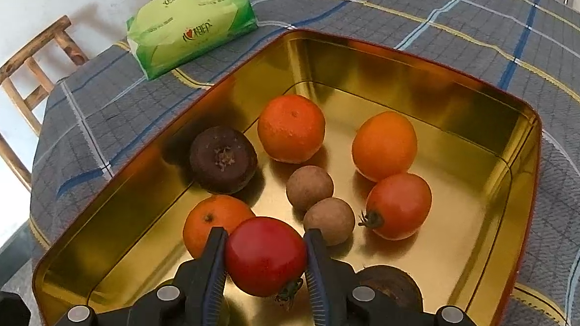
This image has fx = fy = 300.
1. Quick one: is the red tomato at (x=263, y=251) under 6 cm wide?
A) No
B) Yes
B)
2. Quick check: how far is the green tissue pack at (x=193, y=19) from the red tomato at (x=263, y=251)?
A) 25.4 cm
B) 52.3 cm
A)
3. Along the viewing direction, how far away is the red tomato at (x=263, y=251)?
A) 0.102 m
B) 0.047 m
A)
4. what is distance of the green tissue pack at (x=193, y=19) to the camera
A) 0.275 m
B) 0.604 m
A)
